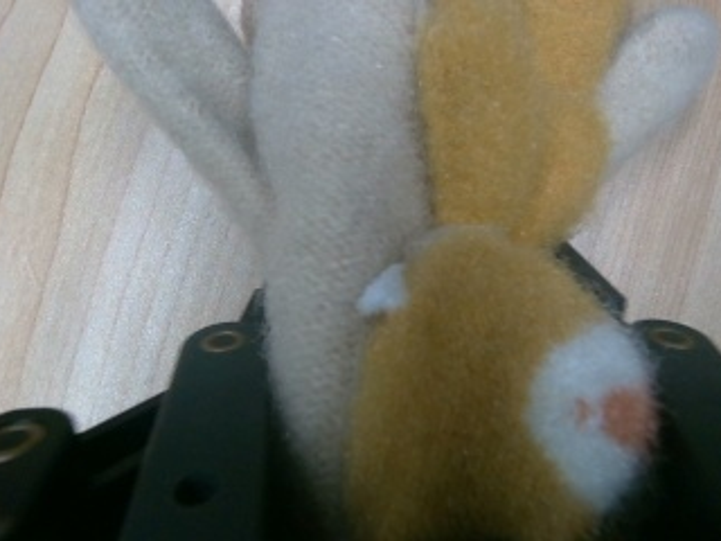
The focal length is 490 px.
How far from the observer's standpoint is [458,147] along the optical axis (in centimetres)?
7.7

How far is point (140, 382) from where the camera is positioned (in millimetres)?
109

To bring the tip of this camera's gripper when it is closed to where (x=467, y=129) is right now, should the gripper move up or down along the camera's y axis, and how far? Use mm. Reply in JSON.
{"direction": "up", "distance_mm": 29}

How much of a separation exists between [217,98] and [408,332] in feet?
0.184

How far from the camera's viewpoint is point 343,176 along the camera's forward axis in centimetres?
7.4

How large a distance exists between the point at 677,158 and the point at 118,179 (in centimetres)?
13.0

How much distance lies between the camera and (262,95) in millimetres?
81

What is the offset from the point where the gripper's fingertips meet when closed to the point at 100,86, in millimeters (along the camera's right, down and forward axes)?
(-78, -50, 7)

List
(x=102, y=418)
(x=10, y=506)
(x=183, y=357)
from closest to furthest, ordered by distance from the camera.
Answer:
1. (x=10, y=506)
2. (x=183, y=357)
3. (x=102, y=418)

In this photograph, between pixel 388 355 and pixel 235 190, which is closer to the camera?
pixel 388 355

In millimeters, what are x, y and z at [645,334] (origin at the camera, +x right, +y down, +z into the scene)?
(45, 10, 75)

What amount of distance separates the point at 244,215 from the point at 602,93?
0.072 metres

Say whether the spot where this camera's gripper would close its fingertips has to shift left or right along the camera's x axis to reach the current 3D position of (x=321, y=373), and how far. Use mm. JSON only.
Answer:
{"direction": "left", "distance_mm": 21}

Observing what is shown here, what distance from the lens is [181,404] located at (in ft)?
0.217

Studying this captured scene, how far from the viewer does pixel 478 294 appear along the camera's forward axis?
6.3 centimetres

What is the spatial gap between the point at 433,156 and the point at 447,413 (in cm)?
4.0

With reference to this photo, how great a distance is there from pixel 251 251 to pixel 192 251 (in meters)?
0.013

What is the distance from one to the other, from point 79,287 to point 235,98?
5.8cm

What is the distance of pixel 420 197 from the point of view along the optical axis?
76 millimetres

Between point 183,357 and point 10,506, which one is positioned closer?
point 10,506

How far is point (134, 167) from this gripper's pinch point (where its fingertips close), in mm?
75

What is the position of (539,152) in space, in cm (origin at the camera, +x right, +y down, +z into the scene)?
(3.1, -2.0, 8.3)

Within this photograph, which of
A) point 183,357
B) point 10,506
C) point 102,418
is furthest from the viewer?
point 102,418

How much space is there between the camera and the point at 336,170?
2.93 inches

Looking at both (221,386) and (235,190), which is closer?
(221,386)

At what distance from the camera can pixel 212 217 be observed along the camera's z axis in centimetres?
11.3

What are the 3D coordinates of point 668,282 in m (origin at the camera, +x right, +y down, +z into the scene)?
(0.069, 0.003, 0.106)
